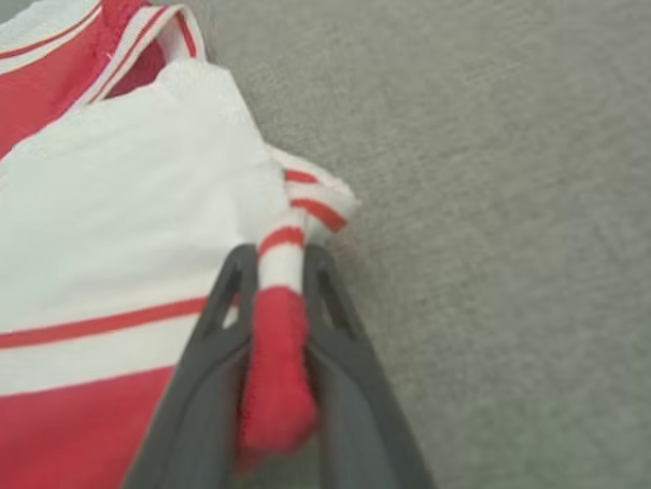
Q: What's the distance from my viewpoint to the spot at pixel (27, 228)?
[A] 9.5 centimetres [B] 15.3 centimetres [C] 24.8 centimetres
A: B
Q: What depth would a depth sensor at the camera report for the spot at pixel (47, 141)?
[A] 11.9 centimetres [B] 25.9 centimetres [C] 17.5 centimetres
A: C
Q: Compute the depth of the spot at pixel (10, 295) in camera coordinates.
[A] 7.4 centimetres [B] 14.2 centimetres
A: B
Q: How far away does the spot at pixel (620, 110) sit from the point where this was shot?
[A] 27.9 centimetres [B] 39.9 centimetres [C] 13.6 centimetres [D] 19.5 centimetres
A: C
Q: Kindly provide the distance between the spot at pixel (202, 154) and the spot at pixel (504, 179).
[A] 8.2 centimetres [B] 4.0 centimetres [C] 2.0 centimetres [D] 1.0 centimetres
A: A
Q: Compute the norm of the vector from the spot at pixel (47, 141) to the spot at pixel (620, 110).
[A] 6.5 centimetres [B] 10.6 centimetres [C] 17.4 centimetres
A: C
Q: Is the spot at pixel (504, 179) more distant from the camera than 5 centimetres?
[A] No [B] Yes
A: B
